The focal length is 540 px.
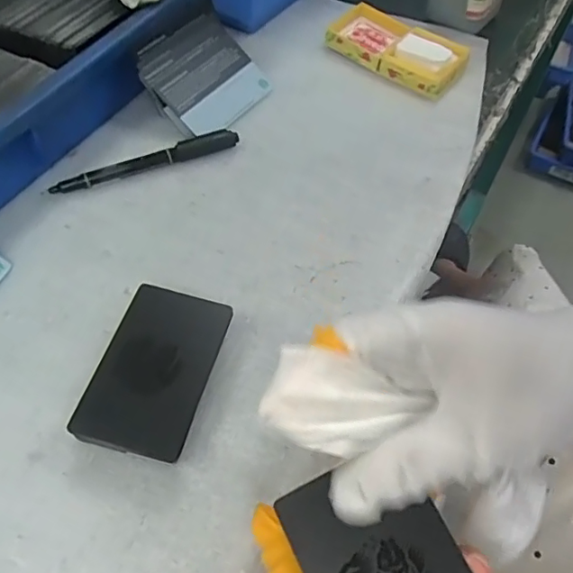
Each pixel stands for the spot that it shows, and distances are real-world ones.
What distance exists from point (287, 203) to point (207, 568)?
222mm

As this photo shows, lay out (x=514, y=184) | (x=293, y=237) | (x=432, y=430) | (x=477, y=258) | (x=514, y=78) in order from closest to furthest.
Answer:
(x=432, y=430)
(x=293, y=237)
(x=514, y=78)
(x=477, y=258)
(x=514, y=184)

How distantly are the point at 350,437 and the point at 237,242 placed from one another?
0.175 metres

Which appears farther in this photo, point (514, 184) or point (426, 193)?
point (514, 184)

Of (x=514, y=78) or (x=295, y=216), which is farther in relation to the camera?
(x=514, y=78)

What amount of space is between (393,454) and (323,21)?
42.8 centimetres

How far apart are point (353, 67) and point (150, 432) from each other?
333mm

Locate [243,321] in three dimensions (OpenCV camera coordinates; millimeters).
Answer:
(-25, 20, 313)

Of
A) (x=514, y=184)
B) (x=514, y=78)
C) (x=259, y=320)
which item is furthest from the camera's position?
(x=514, y=184)

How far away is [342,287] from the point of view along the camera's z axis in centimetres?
32.6

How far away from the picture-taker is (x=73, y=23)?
0.371m

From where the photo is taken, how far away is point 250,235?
13.68 inches

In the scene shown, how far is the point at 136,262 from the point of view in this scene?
33.4 centimetres

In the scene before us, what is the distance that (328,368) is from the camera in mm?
195

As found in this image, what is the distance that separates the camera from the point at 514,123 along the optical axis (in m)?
1.459

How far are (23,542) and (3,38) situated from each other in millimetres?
315

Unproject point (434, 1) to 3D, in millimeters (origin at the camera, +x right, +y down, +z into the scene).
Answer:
(129, -249, 471)

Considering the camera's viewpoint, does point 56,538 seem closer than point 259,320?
Yes

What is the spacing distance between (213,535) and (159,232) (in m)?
0.185

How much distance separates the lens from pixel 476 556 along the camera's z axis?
0.639 feet

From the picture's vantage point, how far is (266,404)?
19.8cm

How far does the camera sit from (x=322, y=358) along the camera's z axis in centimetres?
19.5

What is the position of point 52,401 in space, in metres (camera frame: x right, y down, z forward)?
(-0.123, 0.061, 0.284)
